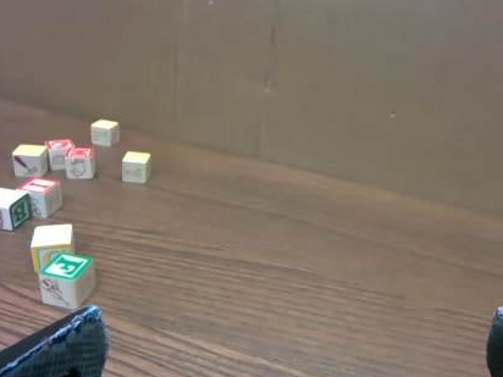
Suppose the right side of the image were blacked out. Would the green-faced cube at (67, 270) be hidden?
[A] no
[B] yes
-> [A]
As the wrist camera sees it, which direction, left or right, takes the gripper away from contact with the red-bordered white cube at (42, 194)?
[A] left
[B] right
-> [B]
